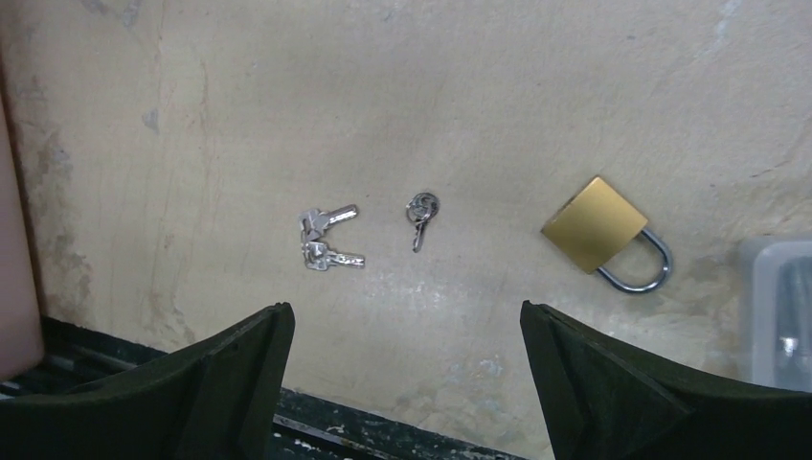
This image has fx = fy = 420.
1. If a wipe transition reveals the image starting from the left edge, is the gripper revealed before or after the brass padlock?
Before.
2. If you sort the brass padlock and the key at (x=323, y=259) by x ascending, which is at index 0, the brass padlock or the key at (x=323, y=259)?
The key.
